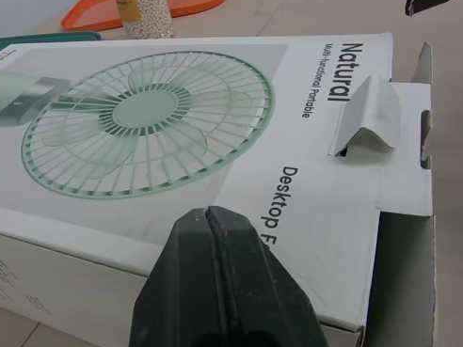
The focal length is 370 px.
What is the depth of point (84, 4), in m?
0.563
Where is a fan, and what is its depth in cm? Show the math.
Pixel: (151, 123)
Edges: (23, 159), (272, 91)
Size in pixels = sqrt((272 - 23)**2 + (159 - 91)**2) = 258 px
Real size ~ 10.9 cm
Depth = focal length * real size / size in pixels = 370 * 10.9 / 258 = 15.6 cm
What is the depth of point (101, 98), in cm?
18.0
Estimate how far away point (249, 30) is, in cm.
42.6
